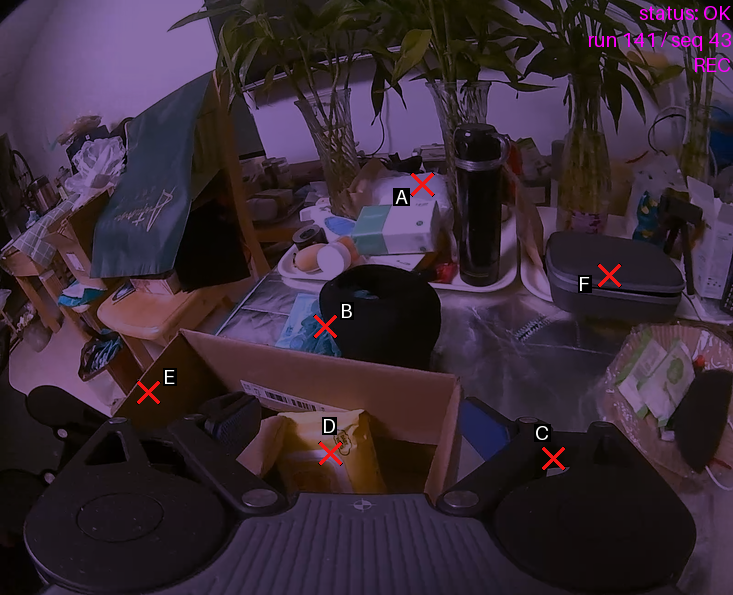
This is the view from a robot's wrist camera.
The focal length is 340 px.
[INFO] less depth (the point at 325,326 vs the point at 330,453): The point at 330,453.
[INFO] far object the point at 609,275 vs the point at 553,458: The point at 609,275.
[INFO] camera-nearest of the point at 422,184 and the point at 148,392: The point at 148,392.
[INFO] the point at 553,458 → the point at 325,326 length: 0.333 metres.
